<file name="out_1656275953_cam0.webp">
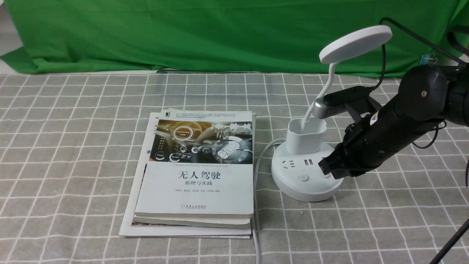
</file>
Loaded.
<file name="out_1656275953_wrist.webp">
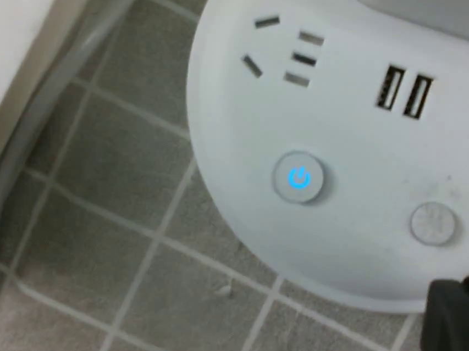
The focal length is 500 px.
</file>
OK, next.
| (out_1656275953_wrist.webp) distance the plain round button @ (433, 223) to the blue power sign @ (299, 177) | 4 cm |
